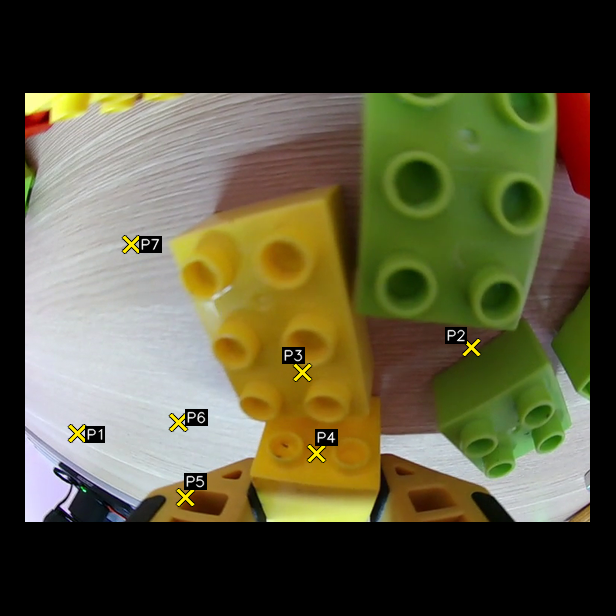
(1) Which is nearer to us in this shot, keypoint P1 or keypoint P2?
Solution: keypoint P2
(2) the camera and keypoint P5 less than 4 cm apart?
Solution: nope
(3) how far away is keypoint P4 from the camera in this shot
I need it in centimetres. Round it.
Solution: 7
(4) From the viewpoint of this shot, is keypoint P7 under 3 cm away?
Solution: nope
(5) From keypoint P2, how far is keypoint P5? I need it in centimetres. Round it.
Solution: 8
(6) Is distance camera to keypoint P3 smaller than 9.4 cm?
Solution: yep
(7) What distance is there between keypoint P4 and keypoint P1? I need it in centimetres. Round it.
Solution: 24
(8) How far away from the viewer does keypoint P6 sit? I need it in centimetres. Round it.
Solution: 12
